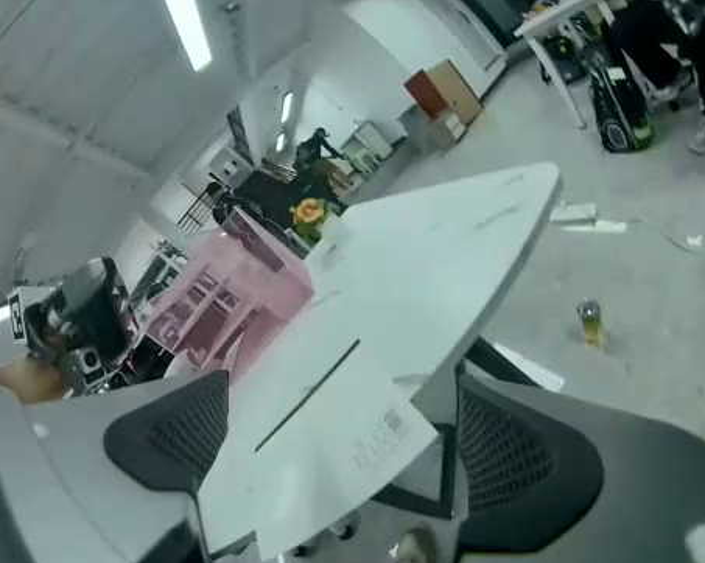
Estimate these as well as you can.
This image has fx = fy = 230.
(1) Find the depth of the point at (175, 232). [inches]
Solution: Approximately 109.6 in.
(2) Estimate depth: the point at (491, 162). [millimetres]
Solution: Approximately 1761 mm.
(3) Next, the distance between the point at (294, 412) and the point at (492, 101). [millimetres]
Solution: Approximately 4102 mm.
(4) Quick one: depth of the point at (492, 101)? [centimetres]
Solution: Approximately 254.5 cm.
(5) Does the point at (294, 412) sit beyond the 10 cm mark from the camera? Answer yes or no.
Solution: Yes.
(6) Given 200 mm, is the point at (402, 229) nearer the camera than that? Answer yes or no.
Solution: No.
